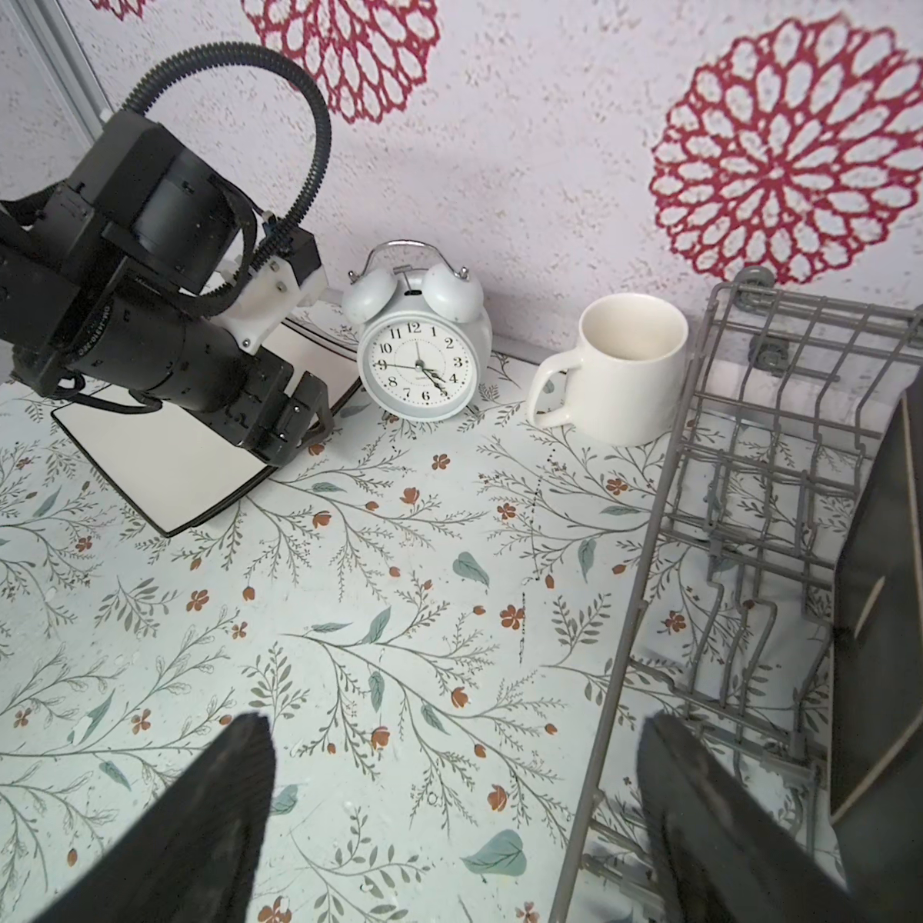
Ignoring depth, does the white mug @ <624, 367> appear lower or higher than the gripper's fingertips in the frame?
Higher
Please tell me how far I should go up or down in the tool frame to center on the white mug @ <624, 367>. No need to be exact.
Down: 0.03 metres
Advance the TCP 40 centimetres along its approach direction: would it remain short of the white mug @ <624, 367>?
No
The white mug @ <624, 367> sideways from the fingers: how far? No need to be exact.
Right: 0.12 metres
